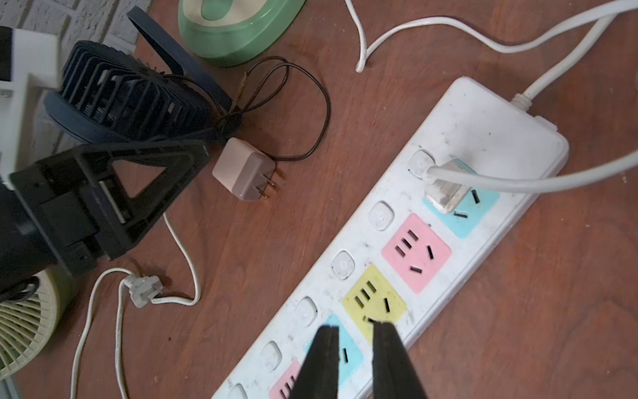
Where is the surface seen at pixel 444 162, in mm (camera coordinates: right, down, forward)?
(81, -23, 202)

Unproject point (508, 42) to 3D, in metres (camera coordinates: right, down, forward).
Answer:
(0.134, -0.104, 0.209)

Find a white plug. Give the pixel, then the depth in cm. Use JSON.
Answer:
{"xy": [448, 187], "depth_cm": 18.6}

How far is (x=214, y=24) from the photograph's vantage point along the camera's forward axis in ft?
1.22

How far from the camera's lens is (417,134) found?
213 mm

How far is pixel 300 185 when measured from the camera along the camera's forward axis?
30.3 centimetres

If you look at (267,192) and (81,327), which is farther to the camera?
(81,327)

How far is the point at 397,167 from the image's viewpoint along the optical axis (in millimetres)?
220

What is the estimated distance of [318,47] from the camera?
0.31 meters

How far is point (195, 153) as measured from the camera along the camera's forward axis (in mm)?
267

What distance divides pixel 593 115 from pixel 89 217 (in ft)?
1.05

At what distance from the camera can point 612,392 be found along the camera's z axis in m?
0.17

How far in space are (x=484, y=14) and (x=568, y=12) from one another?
5.4 centimetres

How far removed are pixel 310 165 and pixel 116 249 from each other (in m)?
0.15

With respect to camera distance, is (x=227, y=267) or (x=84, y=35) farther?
(x=84, y=35)

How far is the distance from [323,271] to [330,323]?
32 millimetres

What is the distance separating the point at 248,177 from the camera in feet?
1.01

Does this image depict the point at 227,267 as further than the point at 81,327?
No
